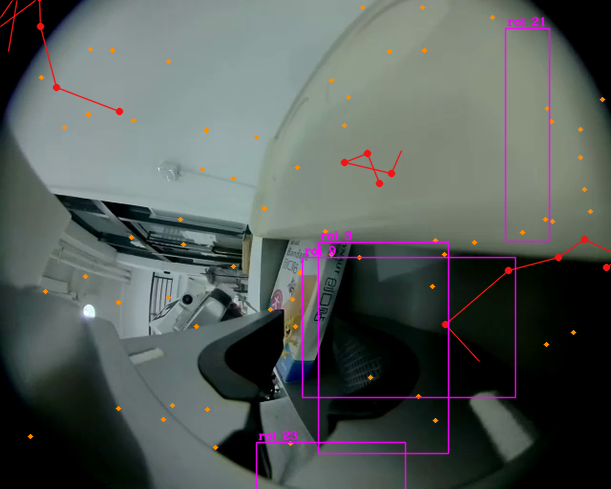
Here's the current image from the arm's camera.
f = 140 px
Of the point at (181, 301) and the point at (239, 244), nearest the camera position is the point at (181, 301).
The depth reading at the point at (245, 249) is 99.1 cm.
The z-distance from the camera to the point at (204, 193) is 66.8 cm.
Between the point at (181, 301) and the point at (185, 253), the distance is 330.4 cm.
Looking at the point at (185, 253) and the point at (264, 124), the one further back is the point at (185, 253).
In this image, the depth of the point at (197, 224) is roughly 152.6 cm.
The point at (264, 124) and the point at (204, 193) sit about 51.4 cm from each other.
